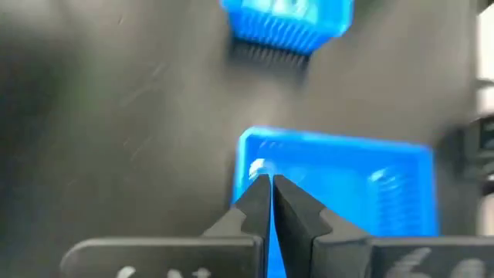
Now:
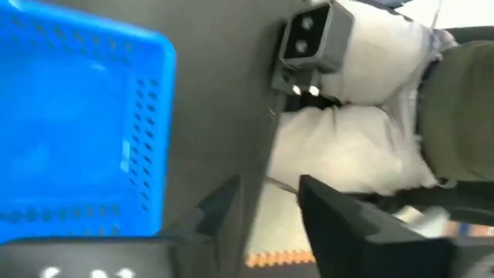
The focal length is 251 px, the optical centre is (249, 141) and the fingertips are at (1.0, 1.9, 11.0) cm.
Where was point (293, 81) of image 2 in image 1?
[488, 169]
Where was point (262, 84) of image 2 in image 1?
[451, 177]
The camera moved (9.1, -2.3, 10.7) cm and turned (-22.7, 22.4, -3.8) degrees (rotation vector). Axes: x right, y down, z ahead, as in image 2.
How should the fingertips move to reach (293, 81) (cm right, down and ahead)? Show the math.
In image 1: (488, 169)
Lens distortion: small
Without the rotation = (488, 169) rotated by (22.7, -22.4, 3.8) degrees = (350, 81)
Parallax in x = 350 - 293 = 57 px
Pixels from centre = 350 - 249 = 101 px
Depth = (focal length * move right - pixels from centre * move ahead) / parallax = (251 * 9.1 - 101 * 10.7) / 57 = (2284.1 - 1080.7) / 57 = 1203.4 / 57 = 21.1 cm
Right of the camera = (x - centre x) * depth / focal length = (293 - 249) * 21.1 / 251 = 3.7 cm
Down from the camera = (y - centre y) * depth / focal length = (81 - 141) * 21.1 / 251 = -5.0 cm
Offset = (right, down, depth) - fingertips = (3.7, -5.0, 21.1) - (1.0, 1.9, 11.0) = (2.7, -6.9, 10.1) cm
Would the fingertips close on that exact spot? no
